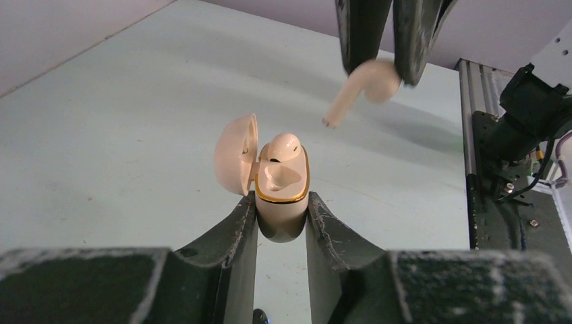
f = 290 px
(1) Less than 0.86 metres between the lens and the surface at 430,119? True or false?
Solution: true
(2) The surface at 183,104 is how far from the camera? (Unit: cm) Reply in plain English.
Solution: Along the camera's viewing axis, the surface at 183,104 is 47.5 centimetres out.
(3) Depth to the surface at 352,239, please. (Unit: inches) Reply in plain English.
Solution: Measured from the camera, the surface at 352,239 is 3.5 inches away.
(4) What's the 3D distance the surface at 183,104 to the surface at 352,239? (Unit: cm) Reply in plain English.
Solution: Taking depth into account, the surface at 183,104 and the surface at 352,239 are 44.8 centimetres apart.
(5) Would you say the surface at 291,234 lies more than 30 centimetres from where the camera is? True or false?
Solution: false
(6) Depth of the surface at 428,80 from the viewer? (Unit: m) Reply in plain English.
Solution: The distance from the camera to the surface at 428,80 is 0.613 metres.
